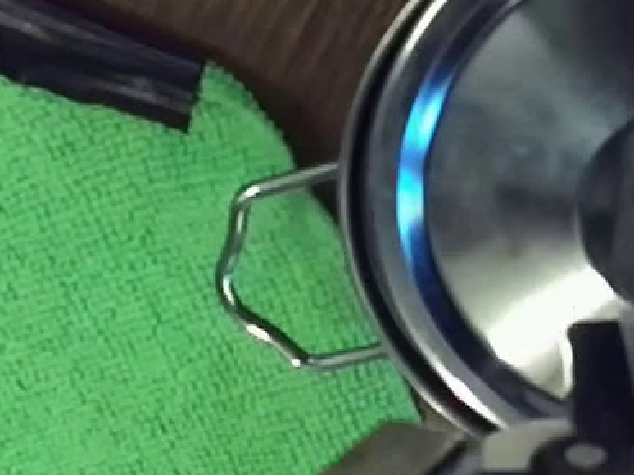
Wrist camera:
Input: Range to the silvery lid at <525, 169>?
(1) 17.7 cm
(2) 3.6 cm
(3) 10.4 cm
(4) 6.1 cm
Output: (1) 17.7 cm
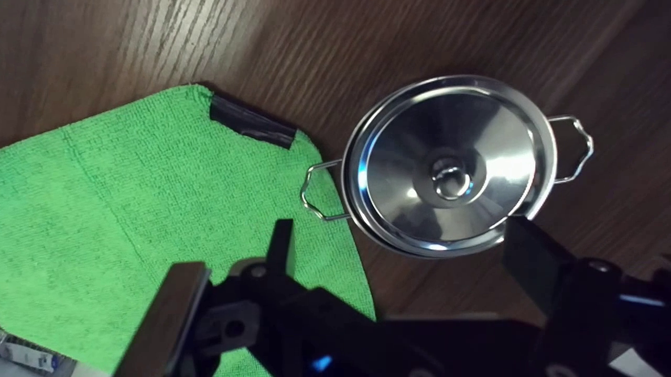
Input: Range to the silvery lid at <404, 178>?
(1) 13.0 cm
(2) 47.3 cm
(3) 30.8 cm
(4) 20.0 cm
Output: (4) 20.0 cm
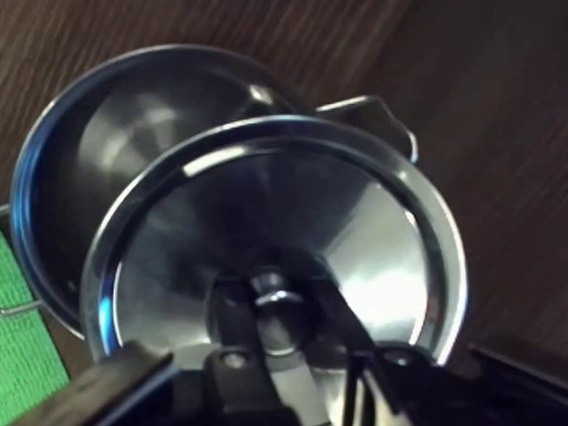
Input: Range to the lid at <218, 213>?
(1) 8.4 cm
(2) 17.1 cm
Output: (2) 17.1 cm
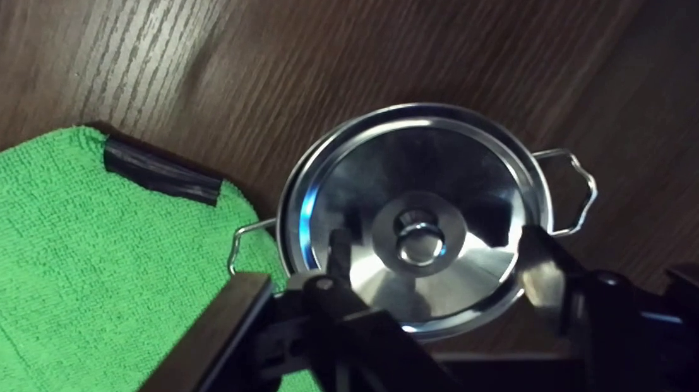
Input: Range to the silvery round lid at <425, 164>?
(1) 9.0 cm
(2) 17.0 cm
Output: (2) 17.0 cm
